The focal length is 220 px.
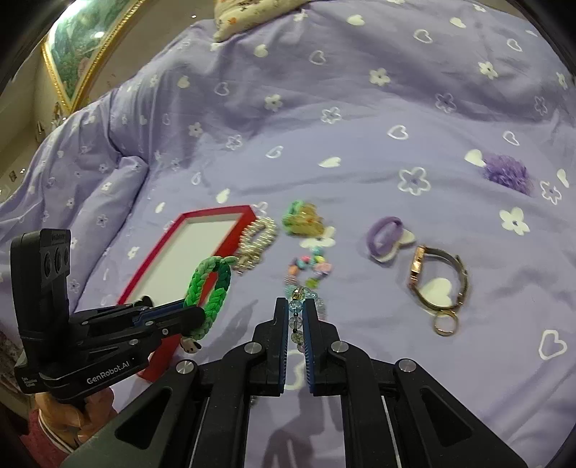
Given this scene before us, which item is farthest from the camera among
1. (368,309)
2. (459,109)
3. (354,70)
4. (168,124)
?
(168,124)

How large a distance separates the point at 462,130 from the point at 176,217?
0.631 meters

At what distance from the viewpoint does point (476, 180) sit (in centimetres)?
19.9

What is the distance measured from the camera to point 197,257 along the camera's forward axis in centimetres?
34.5

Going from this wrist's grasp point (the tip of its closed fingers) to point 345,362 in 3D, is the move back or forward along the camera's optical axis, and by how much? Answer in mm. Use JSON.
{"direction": "back", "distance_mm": 61}

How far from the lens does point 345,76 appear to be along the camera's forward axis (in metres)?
0.359

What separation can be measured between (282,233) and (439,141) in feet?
0.994

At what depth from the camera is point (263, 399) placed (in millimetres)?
156

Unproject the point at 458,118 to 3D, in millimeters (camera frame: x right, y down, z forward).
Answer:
(311, -242, 277)

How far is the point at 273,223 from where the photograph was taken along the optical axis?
0.307 metres

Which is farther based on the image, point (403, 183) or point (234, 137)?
point (234, 137)

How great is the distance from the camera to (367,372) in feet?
0.205

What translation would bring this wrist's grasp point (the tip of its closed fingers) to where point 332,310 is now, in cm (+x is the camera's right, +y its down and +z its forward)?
(3.6, 2.2, 6.8)

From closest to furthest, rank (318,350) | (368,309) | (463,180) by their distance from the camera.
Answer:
(318,350) → (368,309) → (463,180)

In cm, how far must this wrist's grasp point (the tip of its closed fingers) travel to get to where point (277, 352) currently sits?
5.1

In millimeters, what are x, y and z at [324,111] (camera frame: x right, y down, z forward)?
(67, -291, 407)

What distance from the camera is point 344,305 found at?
7.70 inches

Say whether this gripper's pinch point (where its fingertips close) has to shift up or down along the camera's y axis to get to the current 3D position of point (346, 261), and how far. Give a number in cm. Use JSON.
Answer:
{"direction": "up", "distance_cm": 2.2}

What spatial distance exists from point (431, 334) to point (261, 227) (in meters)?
0.256

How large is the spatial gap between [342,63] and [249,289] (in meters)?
0.478

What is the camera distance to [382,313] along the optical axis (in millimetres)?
176

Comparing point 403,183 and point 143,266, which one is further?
point 143,266

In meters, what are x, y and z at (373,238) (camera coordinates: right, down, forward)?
(0.079, -0.009, 0.207)

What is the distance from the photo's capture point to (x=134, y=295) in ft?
1.124

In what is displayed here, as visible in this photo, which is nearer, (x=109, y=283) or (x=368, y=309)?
(x=368, y=309)
